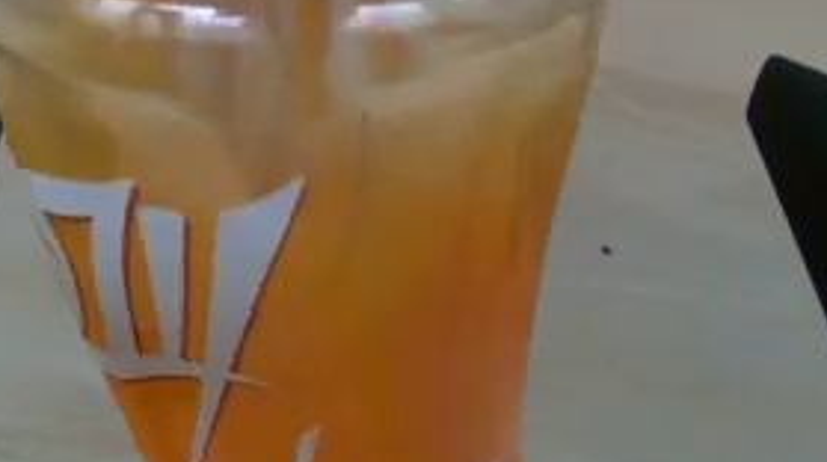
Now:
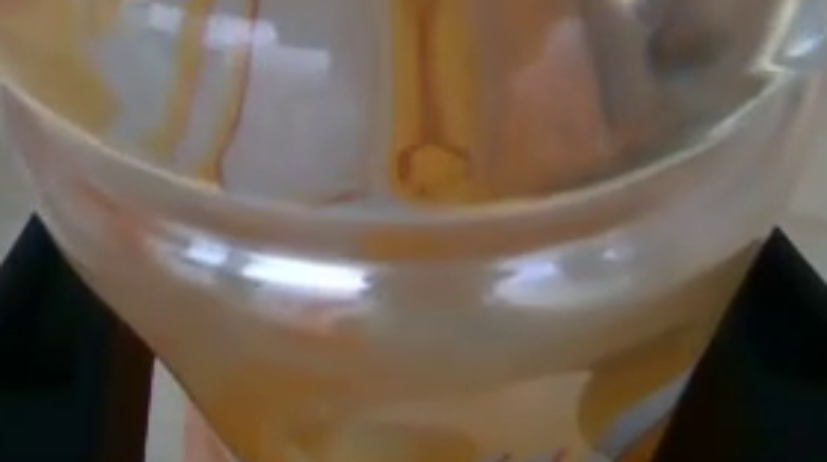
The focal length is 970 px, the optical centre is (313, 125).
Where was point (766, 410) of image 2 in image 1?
on the gripper
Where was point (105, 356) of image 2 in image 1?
on the gripper
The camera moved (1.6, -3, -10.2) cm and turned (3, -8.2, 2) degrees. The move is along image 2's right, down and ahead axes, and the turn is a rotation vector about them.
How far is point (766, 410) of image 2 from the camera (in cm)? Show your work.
Match in image 1: it moves with the camera, so can't triangulate
Estimated depth ≈ 7.7 cm
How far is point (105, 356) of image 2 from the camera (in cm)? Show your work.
Match in image 1: it moves with the camera, so can't triangulate
Estimated depth ≈ 8.3 cm
